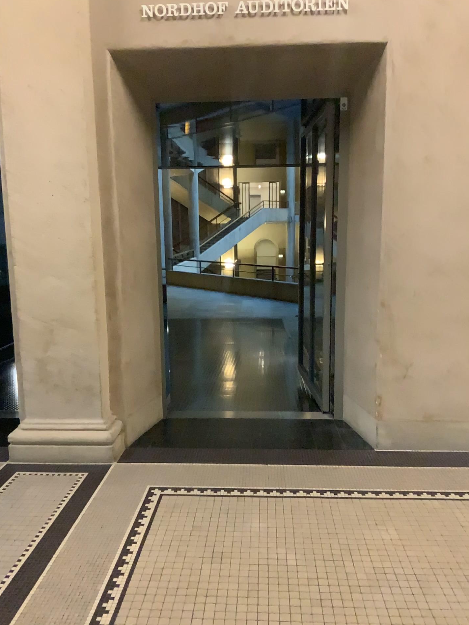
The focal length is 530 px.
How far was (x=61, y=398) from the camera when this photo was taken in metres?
3.62

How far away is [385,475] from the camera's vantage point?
10.8ft

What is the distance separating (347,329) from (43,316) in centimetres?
226

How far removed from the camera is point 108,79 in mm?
3472

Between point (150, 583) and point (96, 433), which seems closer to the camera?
point (150, 583)

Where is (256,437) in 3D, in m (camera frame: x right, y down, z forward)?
(0.17, 0.94, 3.96)

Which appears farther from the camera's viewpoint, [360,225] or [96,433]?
[360,225]

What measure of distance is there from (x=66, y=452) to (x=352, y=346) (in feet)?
7.32

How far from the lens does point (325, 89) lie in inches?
153

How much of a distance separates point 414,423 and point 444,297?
0.90 metres

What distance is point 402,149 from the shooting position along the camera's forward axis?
3.39m

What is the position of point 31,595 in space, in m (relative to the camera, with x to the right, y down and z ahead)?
(-0.87, 1.22, 2.27)

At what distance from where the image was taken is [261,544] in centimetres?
261

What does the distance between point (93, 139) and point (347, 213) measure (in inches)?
75.6

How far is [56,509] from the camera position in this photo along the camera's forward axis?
9.64 feet

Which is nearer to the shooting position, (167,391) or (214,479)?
(214,479)

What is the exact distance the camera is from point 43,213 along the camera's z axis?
343 cm

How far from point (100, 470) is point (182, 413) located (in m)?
1.21

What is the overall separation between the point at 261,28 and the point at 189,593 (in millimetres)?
3213

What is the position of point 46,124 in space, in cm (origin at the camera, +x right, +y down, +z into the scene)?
(-120, -120, 333)

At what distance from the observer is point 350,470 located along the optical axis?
338 cm

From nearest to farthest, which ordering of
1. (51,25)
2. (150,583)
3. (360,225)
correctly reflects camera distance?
(150,583) → (51,25) → (360,225)

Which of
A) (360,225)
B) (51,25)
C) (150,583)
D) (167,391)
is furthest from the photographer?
(167,391)
